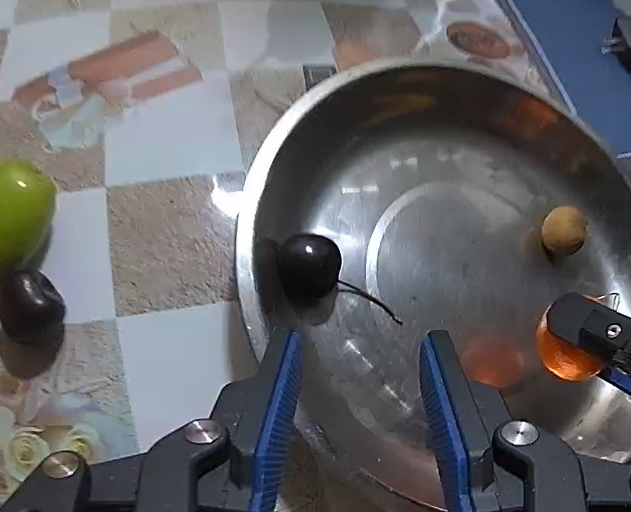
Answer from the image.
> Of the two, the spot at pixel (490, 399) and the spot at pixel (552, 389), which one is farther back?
The spot at pixel (552, 389).
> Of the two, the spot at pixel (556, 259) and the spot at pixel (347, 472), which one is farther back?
The spot at pixel (556, 259).
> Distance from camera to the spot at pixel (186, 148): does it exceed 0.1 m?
Yes.
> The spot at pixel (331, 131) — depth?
0.221 m.
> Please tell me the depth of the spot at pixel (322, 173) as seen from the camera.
0.223 m.
